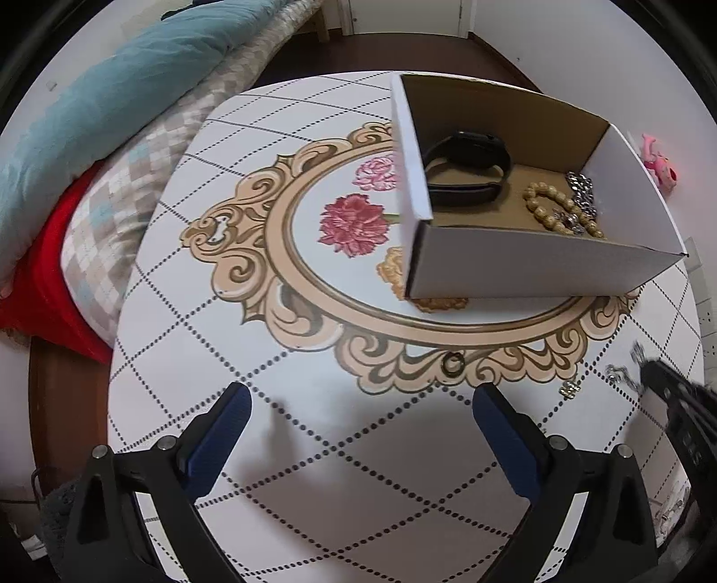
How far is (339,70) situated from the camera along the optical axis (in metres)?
1.05

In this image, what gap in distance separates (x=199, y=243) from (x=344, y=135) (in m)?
0.14

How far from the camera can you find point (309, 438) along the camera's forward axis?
12.9 centimetres

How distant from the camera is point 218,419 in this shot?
0.08 m

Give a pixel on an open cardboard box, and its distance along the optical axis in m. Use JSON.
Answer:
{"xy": [529, 265], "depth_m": 0.104}

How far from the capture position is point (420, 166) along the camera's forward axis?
3.53 inches

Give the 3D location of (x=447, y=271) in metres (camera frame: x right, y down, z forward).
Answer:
(0.038, -0.014, 0.116)

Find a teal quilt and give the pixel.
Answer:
[112,90]

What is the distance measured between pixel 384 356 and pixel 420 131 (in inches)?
5.90

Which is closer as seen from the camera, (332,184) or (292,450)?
(292,450)

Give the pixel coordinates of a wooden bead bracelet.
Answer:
(556, 211)

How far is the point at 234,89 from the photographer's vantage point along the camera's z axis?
1.050 feet

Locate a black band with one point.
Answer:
(466,168)

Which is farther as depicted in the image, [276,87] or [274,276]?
[276,87]

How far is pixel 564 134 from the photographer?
0.13 metres

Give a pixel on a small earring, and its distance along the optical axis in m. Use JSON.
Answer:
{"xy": [569, 389], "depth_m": 0.123}

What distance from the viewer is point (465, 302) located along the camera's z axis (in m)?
0.15

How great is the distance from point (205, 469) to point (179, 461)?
11 millimetres

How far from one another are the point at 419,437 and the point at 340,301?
8.4 centimetres

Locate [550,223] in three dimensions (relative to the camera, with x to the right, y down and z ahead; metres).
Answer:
(0.131, -0.056, 0.151)

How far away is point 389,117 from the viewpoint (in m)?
0.20

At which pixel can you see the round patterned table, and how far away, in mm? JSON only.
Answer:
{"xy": [224, 323], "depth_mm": 153}

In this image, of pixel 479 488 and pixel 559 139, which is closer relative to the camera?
pixel 479 488
